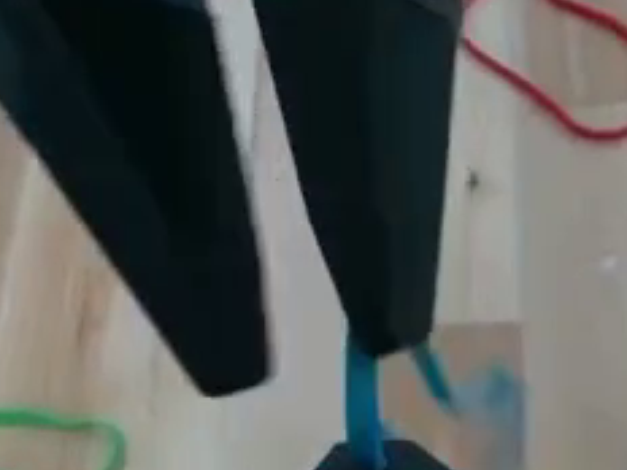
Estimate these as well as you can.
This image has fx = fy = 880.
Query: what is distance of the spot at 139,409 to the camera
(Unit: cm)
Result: 27.2 cm.
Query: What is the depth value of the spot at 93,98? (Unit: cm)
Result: 9.3 cm.
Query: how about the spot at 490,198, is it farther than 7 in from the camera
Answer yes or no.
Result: Yes.
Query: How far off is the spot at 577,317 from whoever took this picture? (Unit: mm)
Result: 253 mm.
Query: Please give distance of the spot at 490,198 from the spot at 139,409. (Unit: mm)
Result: 129 mm.
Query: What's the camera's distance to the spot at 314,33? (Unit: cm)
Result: 8.3 cm.
